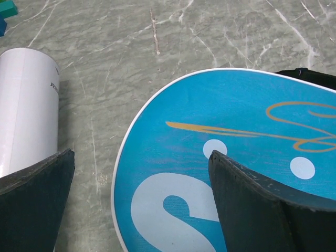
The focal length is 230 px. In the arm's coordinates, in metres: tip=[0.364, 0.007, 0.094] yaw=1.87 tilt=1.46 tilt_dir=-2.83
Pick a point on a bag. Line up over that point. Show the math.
Bag: pixel (254, 132)
Going straight down, the gripper lands at: (149, 180)
Gap right in the picture: about 0.096 m
Gap up in the picture: about 0.042 m
Picture right, in the arm's axes = (cos(yaw), sin(yaw)) = (cos(1.87), sin(1.87)) = (-0.295, 0.956)
Picture up, in the arm's axes = (-sin(yaw), cos(yaw)) = (-0.956, -0.295)
Move = gap right * picture right + gap up * picture up = 0.096 * (-0.295, 0.956) + 0.042 * (-0.956, -0.295) = (-0.068, 0.079) m
Target = tip + move = (0.364, 0.007) + (-0.068, 0.079) = (0.296, 0.086) m
Length of the move = sqrt((-0.068)^2 + 0.079^2) = 0.104 m
Already lined up (within 0.02 m)? 0.104 >= 0.02, so no
